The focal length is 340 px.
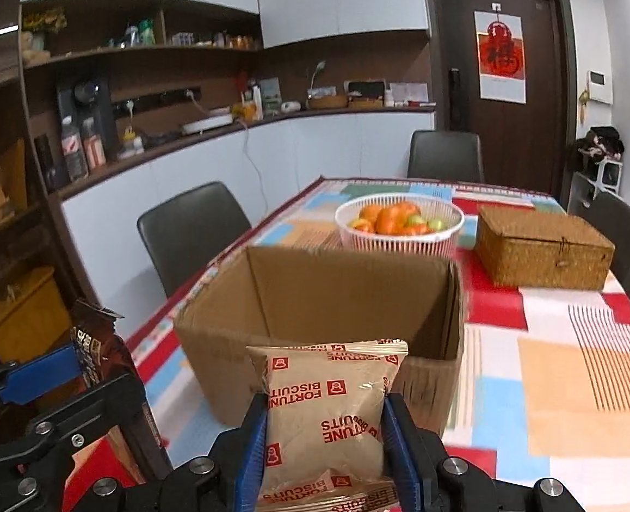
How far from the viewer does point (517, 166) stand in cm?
205.1

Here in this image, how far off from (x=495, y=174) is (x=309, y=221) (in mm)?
1911

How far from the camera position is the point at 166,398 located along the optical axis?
0.376 metres

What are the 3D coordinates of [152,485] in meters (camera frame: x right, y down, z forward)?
(-0.041, 0.053, 0.060)

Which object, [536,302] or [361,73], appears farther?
[361,73]

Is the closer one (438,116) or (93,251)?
(93,251)

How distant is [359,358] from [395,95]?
219.5cm

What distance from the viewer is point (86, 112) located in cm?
108.4

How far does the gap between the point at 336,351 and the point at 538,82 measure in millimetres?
2544

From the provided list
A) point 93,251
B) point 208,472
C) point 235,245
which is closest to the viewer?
point 208,472

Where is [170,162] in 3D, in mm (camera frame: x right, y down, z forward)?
(-554, -380, 1188)

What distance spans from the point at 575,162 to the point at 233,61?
2403 mm

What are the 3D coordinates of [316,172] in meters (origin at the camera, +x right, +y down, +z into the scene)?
(0.006, -0.541, 2.132)

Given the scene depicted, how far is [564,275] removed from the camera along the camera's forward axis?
46.7cm

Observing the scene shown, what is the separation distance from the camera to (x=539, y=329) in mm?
400

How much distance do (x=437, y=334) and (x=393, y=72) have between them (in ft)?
6.819

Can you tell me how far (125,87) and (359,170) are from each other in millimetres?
1428

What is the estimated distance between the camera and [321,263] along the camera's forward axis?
1.171 feet

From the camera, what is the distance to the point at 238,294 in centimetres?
36.6

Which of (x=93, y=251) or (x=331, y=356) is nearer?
(x=331, y=356)

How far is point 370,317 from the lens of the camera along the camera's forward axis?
36.5 cm

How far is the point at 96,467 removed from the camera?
275 mm

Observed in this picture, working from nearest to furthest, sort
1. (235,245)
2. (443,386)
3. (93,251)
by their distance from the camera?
(443,386) → (235,245) → (93,251)
